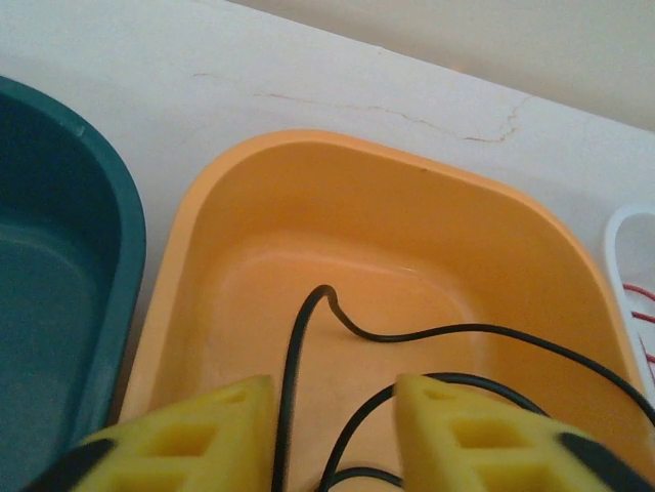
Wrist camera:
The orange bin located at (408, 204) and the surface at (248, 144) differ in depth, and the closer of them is the surface at (248, 144).
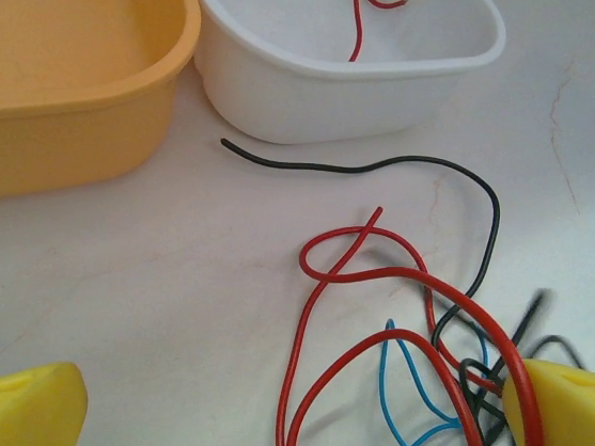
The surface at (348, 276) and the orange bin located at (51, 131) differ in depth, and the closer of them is the orange bin located at (51, 131).
